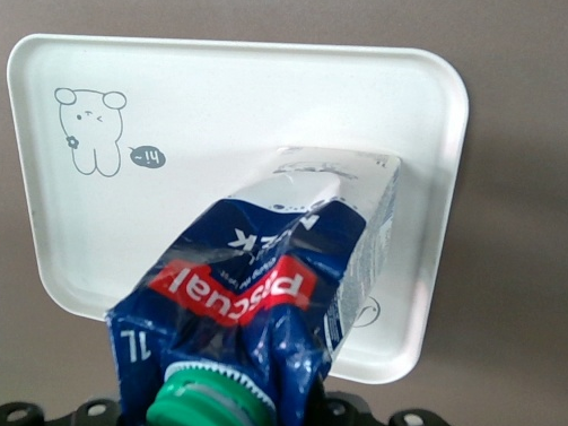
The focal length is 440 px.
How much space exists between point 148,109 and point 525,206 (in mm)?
240

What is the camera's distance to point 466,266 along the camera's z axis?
0.881ft

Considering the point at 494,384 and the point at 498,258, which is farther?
the point at 494,384

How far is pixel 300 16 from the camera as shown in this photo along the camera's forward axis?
247mm

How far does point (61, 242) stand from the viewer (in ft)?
1.153

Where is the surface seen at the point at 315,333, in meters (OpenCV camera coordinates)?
(0.007, 0.028, 0.103)

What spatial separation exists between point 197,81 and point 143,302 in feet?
0.652

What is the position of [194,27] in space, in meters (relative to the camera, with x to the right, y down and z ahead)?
(-0.055, -0.114, 0.266)

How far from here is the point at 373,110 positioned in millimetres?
251

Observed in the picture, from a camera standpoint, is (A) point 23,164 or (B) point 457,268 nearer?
(B) point 457,268

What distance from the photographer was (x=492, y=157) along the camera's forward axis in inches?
9.64

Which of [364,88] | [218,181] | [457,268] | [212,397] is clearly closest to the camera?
[212,397]

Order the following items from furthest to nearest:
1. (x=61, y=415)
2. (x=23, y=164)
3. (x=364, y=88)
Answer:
1. (x=61, y=415)
2. (x=23, y=164)
3. (x=364, y=88)

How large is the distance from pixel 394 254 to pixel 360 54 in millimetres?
120

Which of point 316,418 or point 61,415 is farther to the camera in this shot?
point 61,415

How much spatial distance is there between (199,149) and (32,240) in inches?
7.22

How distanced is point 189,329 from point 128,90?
0.229m

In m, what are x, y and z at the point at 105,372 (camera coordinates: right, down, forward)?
(-0.162, 0.144, 0.388)

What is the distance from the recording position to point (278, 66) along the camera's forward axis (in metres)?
0.259

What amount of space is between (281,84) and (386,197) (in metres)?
0.105

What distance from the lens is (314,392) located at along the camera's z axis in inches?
4.11

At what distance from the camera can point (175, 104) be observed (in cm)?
28.4

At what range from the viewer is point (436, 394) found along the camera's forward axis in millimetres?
303
